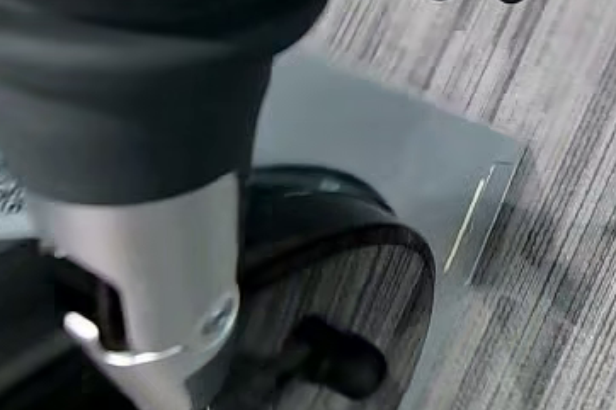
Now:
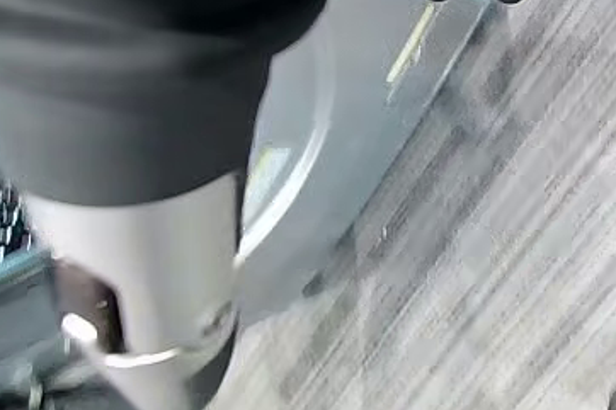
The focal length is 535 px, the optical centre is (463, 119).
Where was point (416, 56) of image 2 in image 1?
[475, 234]
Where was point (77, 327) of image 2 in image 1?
on the gripper
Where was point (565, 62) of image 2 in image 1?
[613, 207]
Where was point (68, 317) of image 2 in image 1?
on the gripper
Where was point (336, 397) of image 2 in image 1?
out of view
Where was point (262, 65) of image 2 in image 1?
on the gripper
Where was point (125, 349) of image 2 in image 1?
on the gripper
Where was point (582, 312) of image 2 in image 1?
out of view
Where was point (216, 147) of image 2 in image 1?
on the gripper
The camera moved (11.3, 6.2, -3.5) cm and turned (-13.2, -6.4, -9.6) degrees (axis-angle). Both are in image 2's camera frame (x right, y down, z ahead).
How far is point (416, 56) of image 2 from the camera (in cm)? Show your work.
Match in image 1: (475, 234)
Lens distortion: small
Corrected for the turn = (475, 234) rotated by (13.2, 6.4, 9.6) degrees = (525, 115)
Shift in x = 525 - 416 = 109 px
Pixels from centre = 525 - 463 = 62 px
Depth = (focal length · move right - pixels from centre · move ahead) / shift = (535 · 11.3 - 62 · (-3.5)) / 109 = (6045.5 - (-217)) / 109 = 6262.5 / 109 = 57.5 cm
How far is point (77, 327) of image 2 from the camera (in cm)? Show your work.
Match in image 1: it moves with the camera, so can't triangulate
Depth by eye ≈ 6.9 cm
